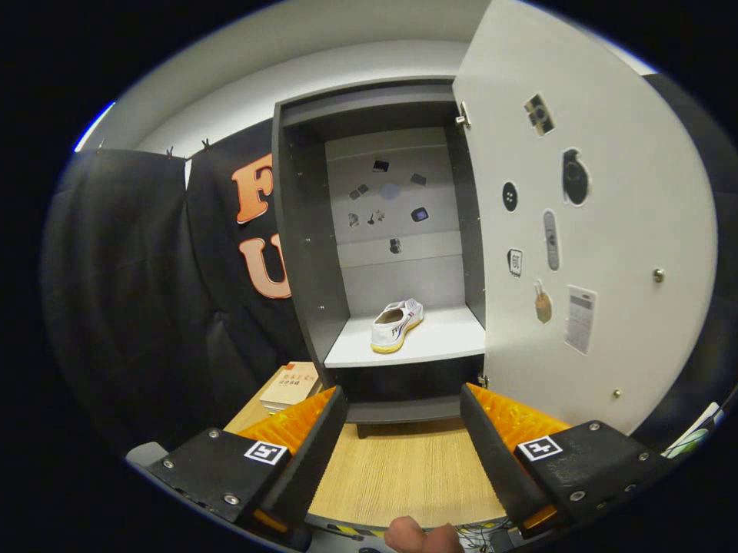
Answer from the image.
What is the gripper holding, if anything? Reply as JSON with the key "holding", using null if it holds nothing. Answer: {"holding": null}
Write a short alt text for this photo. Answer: A robot gripper faces an open cabinet with a single item of footwear on its shelf.
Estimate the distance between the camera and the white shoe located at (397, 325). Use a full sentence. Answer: Looking through the camera, the white shoe located at (397, 325) is about 51.5 cm away.
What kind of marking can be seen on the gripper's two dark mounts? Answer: Each mount has a square black-and-white marker on it.
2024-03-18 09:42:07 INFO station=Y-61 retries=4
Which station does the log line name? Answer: Y-61
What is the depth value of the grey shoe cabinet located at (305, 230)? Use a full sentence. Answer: From where the picture was taken, the grey shoe cabinet located at (305, 230) is about 51.1 cm away.
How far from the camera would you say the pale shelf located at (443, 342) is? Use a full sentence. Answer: The photo places the pale shelf located at (443, 342) at a depth of 48.7 cm.
